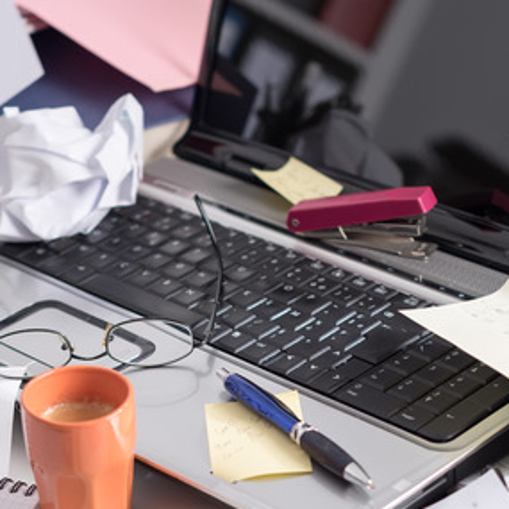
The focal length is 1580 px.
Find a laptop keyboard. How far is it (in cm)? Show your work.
Location: (281, 317)
Edges: (2, 245), (506, 402)
Size in the image = √((506 − 2)² + (402 − 245)²) = 528 px
Actual size ≈ 26.1 cm
Depth = focal length × actual size / size in the image = 1580 × 26.1 / 528 = 78.1 cm
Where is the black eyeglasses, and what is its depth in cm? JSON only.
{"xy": [113, 343], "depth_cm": 76.3}
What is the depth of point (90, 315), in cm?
79.2
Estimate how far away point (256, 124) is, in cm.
92.4
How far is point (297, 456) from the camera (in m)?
0.674
